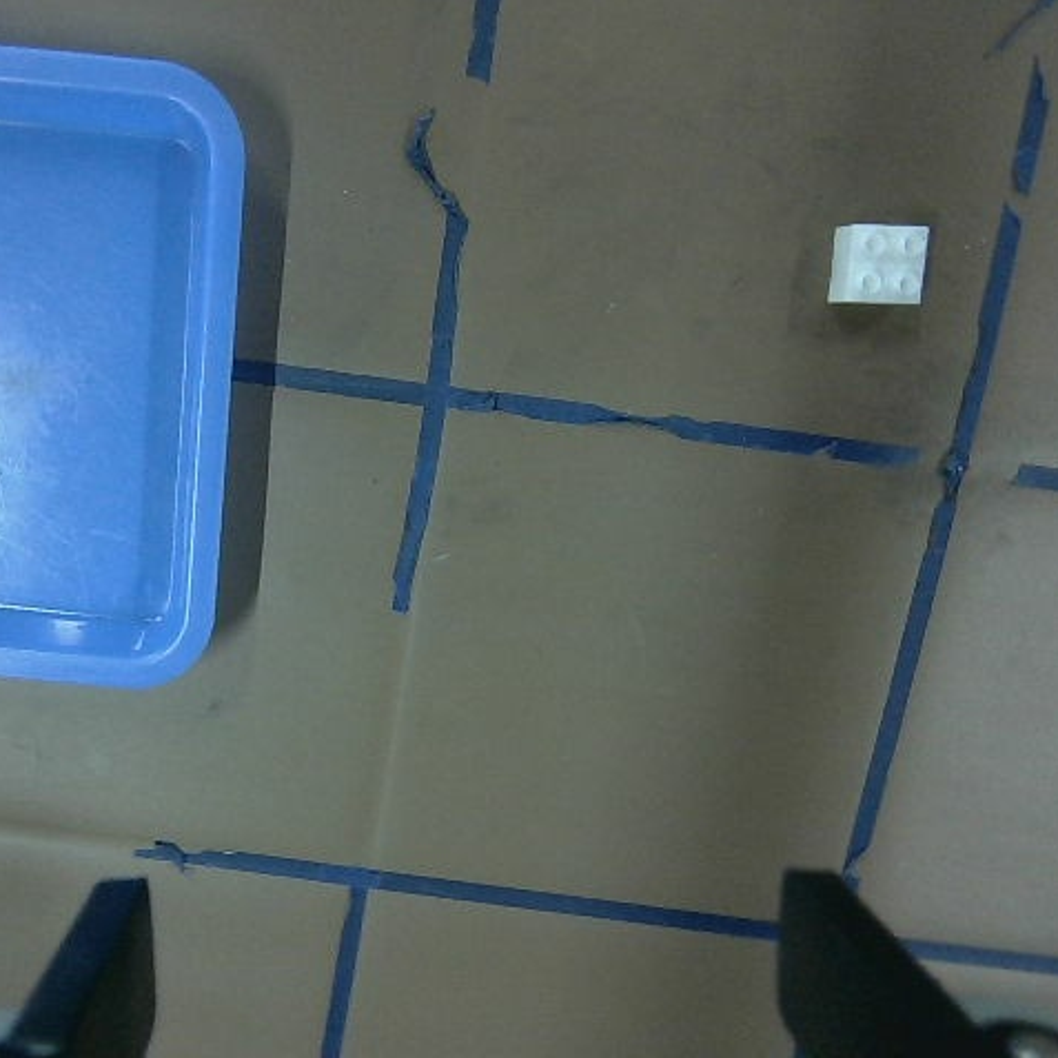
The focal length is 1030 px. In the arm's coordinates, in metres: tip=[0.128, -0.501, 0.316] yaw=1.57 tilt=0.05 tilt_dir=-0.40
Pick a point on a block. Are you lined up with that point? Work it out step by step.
Block: at (879, 260)
Spot straight below the gripper: (424, 557)
Gap right in the image ≈ 0.193 m
Gap up in the image ≈ 0.129 m
Image right, in the arm's axes = (cos(yaw), sin(yaw)) = (cos(1.57), sin(1.57)) = (0.001, 1.000)
Image up, in the arm's axes = (-sin(yaw), cos(yaw)) = (-1.000, 0.001)
Move = gap right × image right + gap up × image up = 0.193 × (0.001, 1.000) + 0.129 × (-1.000, 0.001) = (-0.129, 0.193) m
Goal = tip + move = (0.128, -0.501) + (-0.129, 0.193) = (-0.001, -0.308) m
Distance to move = √((-0.129)² + 0.193²) = 0.232 m
Lined up (within 0.02 m)? 0.232 ≥ 0.02, so no
